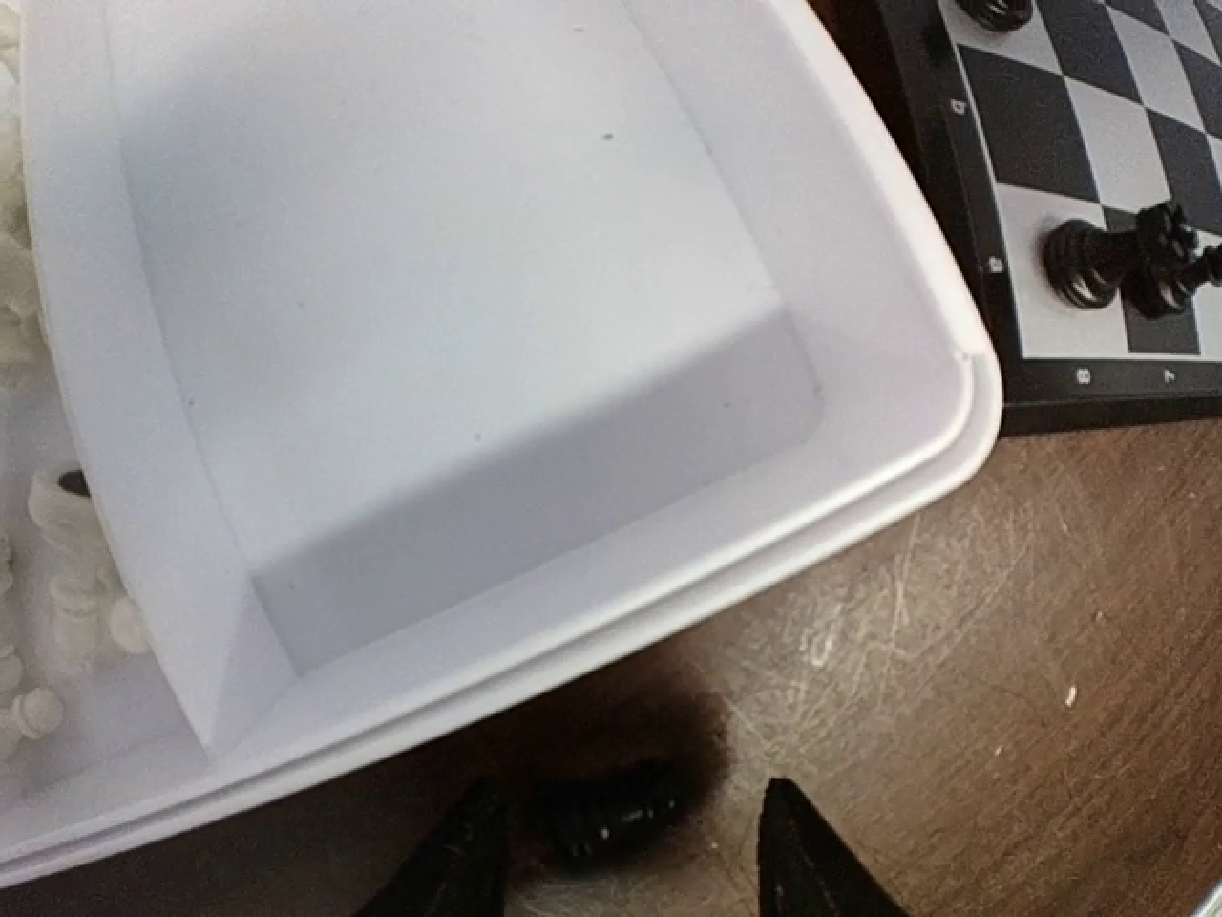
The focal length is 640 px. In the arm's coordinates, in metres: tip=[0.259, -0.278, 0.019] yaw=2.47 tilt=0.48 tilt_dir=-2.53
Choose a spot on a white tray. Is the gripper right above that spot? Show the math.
White tray: at (493, 333)
Going straight down, the gripper lands at: (627, 786)
Error right in the picture ≈ -0.022 m
Error up in the picture ≈ 0.074 m
Picture right, in the arm's axes = (cos(yaw), sin(yaw)) = (cos(2.47), sin(2.47)) = (-0.783, 0.622)
Picture up, in the arm's axes = (-sin(yaw), cos(yaw)) = (-0.622, -0.783)
Move = error right × picture right + error up × picture up = -0.022 × (-0.783, 0.622) + 0.074 × (-0.622, -0.783) = (-0.029, -0.072) m
Goal = tip + move = (0.259, -0.278) + (-0.029, -0.072) = (0.230, -0.350) m
Distance to move = √((-0.029)² + (-0.072)²) = 0.078 m
Lined up (within 0.02 m)? 0.078 ≥ 0.02, so no
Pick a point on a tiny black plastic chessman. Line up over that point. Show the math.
Tiny black plastic chessman: at (1089, 258)
Going straight down, the gripper lands at: (627, 786)
Error right in the picture ≈ 0.078 m
Error up in the picture ≈ 0.091 m
Picture right, in the arm's axes = (cos(yaw), sin(yaw)) = (cos(2.47), sin(2.47)) = (-0.783, 0.622)
Picture up, in the arm's axes = (-sin(yaw), cos(yaw)) = (-0.622, -0.783)
Move = error right × picture right + error up × picture up = 0.078 × (-0.783, 0.622) + 0.091 × (-0.622, -0.783) = (-0.118, -0.023) m
Goal = tip + move = (0.259, -0.278) + (-0.118, -0.023) = (0.141, -0.301) m
Distance to move = √((-0.118)² + (-0.023)²) = 0.120 m
Lined up to begin with (within 0.02 m)? 0.120 ≥ 0.02, so no
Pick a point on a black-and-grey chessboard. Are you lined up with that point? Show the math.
Black-and-grey chessboard: at (1083, 113)
Going straight down, the gripper lands at: (627, 786)
Error right in the picture ≈ 0.096 m
Error up in the picture ≈ 0.133 m
Picture right, in the arm's axes = (cos(yaw), sin(yaw)) = (cos(2.47), sin(2.47)) = (-0.783, 0.622)
Picture up, in the arm's axes = (-sin(yaw), cos(yaw)) = (-0.622, -0.783)
Move = error right × picture right + error up × picture up = 0.096 × (-0.783, 0.622) + 0.133 × (-0.622, -0.783) = (-0.158, -0.044) m
Goal = tip + move = (0.259, -0.278) + (-0.158, -0.044) = (0.101, -0.322) m
Distance to move = √((-0.158)² + (-0.044)²) = 0.164 m
Lined up (within 0.02 m)? 0.164 ≥ 0.02, so no
